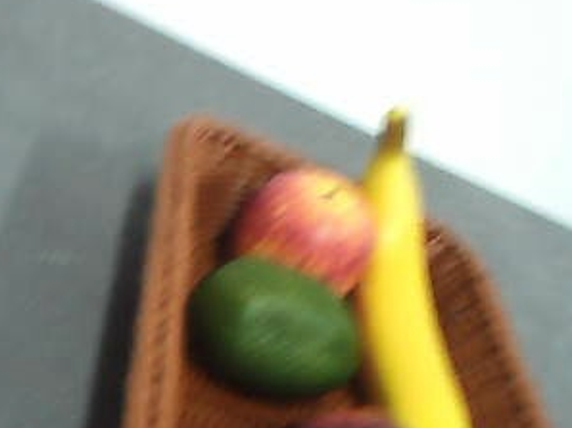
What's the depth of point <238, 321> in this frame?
35.6 cm
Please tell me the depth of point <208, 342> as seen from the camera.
36.1 cm
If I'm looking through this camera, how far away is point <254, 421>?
37.3 cm
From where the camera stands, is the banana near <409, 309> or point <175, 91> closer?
The banana near <409, 309>
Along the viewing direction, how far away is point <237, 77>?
74.4 cm
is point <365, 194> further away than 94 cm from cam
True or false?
False
